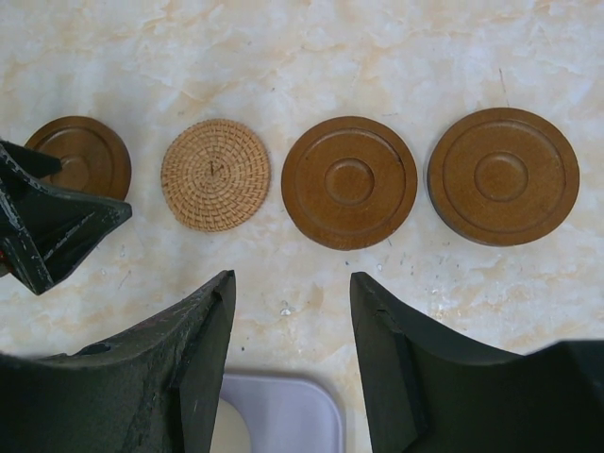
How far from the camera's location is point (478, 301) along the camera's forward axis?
28.4 centimetres

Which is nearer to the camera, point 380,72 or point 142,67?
point 380,72

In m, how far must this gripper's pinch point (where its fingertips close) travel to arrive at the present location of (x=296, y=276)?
0.16

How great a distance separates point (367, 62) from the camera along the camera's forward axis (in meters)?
0.32

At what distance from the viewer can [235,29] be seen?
1.113ft

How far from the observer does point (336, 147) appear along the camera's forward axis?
304 millimetres

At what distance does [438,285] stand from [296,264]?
4.46 inches

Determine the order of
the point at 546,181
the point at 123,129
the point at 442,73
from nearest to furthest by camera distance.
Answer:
the point at 546,181, the point at 442,73, the point at 123,129

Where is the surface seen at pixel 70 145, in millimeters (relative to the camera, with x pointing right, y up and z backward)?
(-212, 77, -335)

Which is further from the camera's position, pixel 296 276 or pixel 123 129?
pixel 123 129

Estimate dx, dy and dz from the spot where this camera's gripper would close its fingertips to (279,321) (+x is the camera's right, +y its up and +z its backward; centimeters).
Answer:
(-1.4, -5.4, -15.2)

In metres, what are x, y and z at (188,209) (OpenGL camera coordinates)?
(-0.098, 0.017, -0.317)

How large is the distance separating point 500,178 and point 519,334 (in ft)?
0.39

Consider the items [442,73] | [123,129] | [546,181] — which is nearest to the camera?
[546,181]

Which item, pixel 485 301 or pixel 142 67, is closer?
pixel 485 301

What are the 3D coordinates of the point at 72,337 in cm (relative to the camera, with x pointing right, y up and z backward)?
(-20.1, -9.5, -32.1)

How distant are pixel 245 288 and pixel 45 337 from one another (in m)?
0.19

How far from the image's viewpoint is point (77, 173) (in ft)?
1.09

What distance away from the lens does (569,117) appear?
29.3cm

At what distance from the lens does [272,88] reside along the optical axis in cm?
32.7

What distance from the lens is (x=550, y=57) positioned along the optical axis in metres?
0.30

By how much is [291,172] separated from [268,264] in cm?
7.9

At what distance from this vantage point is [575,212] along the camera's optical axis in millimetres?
283

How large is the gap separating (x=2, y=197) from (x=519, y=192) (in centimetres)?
33.3

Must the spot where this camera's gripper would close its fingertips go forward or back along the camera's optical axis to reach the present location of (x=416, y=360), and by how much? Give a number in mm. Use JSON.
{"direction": "back", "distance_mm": 79}

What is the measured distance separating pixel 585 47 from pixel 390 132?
175 millimetres

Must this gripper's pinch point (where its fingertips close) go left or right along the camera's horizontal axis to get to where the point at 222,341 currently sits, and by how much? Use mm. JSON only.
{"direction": "left", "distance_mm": 23}
